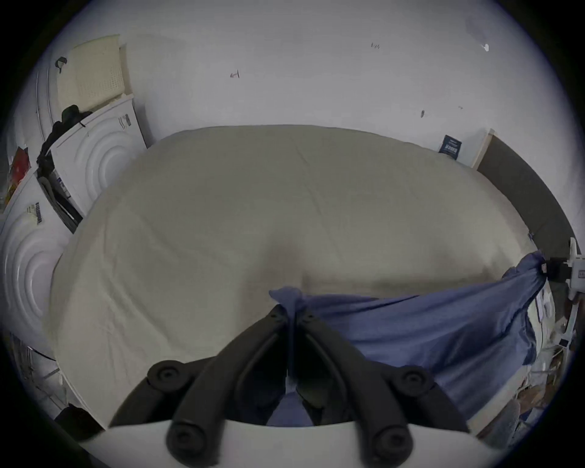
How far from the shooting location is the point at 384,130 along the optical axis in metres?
0.729

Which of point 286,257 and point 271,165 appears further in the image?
point 271,165

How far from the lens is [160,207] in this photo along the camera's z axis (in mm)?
324

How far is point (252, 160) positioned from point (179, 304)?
0.394 metres

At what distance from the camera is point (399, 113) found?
633 mm

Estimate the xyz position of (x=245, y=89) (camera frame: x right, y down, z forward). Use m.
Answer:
(-0.229, -0.697, 0.617)

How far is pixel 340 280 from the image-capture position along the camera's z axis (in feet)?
0.753

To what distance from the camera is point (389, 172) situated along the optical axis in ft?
1.421

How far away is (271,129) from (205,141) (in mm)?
281

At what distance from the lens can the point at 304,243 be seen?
267 millimetres

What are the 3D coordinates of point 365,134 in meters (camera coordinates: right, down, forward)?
(0.343, -0.473, 0.678)

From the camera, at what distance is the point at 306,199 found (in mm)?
334

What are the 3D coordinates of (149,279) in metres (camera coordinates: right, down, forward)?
(-0.241, 0.075, 0.218)

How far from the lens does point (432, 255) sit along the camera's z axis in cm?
25.3

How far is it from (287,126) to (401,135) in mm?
628

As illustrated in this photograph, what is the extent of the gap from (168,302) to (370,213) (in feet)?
1.257

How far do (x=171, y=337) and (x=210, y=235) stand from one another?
0.177 meters

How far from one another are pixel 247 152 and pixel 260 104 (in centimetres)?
43.4

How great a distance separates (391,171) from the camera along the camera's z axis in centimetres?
43.8

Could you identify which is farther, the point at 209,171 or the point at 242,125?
the point at 242,125

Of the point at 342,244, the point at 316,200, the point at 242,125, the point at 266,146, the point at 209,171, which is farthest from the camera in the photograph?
the point at 242,125

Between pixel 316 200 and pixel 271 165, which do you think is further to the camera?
pixel 271 165

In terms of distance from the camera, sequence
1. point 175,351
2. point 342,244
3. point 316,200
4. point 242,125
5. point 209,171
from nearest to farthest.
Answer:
point 175,351 < point 342,244 < point 316,200 < point 209,171 < point 242,125
